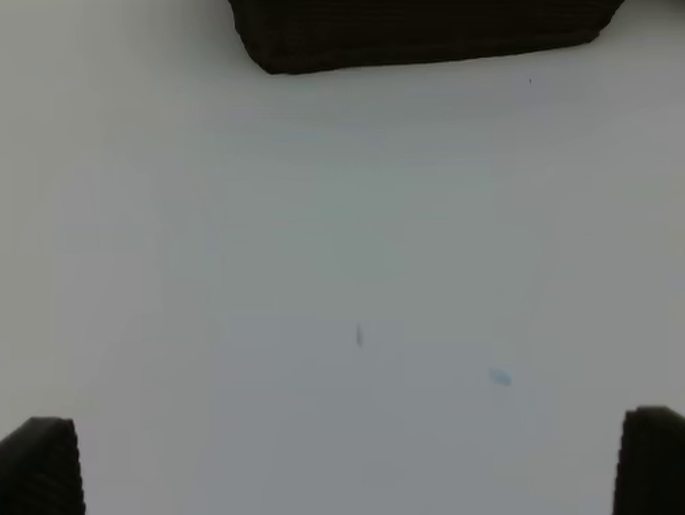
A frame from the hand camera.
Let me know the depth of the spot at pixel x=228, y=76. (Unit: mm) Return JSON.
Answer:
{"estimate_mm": 521}
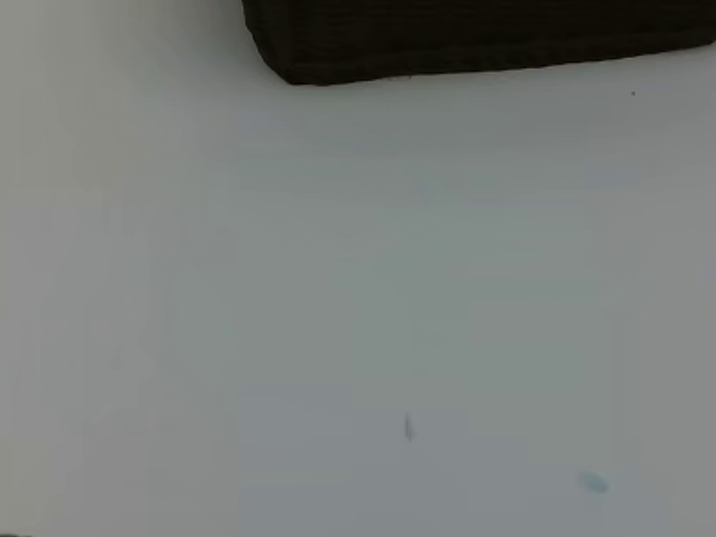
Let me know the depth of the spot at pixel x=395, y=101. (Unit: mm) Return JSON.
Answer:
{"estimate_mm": 525}
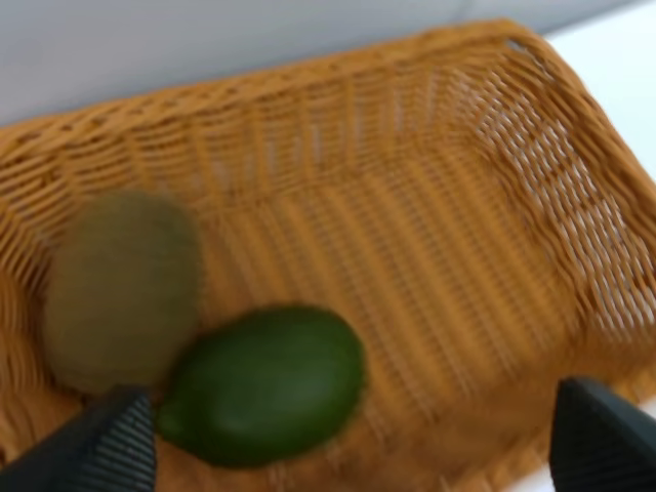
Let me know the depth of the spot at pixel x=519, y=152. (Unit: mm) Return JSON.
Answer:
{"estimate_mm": 376}
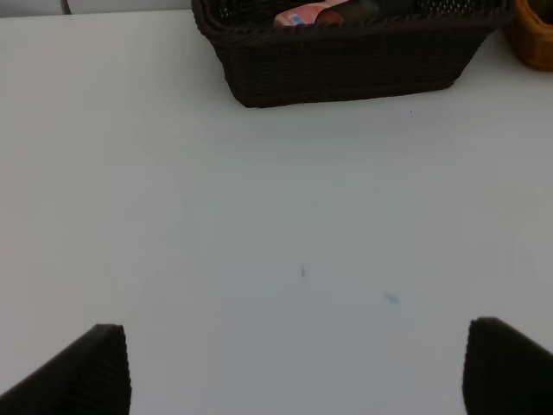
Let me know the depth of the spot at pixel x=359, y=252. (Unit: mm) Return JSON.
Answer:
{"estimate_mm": 430}
